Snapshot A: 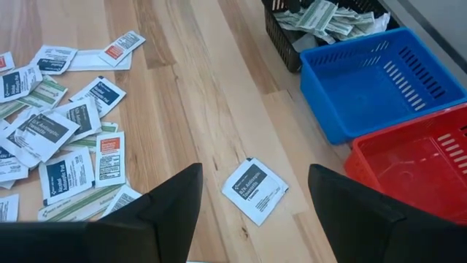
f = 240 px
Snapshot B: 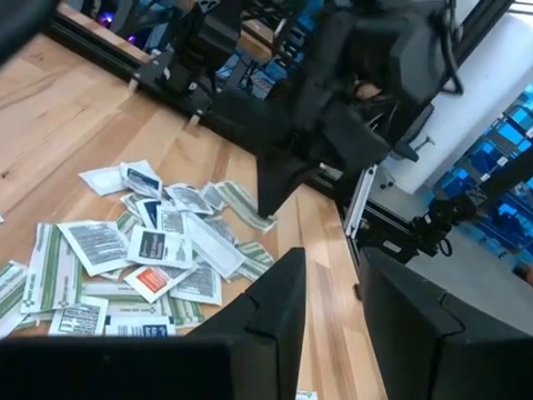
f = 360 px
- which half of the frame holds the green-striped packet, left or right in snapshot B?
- left
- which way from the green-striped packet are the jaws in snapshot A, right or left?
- right
